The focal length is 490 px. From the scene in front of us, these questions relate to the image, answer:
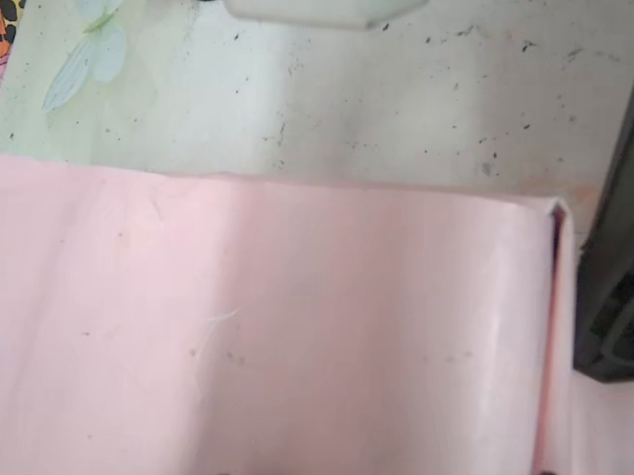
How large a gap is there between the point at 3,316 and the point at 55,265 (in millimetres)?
26

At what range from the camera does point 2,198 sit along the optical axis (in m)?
0.18

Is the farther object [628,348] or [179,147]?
[179,147]

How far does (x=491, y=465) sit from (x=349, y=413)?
0.03 meters

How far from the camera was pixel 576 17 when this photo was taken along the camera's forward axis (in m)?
0.16

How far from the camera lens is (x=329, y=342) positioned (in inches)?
3.85

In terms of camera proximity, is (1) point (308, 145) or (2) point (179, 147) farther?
(2) point (179, 147)

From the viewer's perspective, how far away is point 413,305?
0.292 feet

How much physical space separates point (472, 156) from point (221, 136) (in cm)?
13.1

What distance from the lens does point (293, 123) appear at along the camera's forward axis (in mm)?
223

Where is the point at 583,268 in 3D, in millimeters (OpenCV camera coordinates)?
(57, 6, 98)

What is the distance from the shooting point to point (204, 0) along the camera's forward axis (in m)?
0.28

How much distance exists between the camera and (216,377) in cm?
11.3

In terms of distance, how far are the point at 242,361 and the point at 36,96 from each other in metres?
0.34

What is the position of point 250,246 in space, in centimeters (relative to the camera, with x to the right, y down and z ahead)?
(-1.5, 0.2, 11.8)

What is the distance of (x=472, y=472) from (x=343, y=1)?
69mm

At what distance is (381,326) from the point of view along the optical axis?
0.301 ft

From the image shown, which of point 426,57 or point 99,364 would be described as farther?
point 426,57

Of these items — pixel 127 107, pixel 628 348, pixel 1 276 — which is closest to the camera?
pixel 628 348

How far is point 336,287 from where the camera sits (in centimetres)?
10.0

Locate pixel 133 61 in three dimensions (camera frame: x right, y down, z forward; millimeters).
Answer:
(-107, -99, 310)

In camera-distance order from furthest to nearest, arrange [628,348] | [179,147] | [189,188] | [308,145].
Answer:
[179,147] → [308,145] → [189,188] → [628,348]

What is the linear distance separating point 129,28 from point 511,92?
0.25 meters
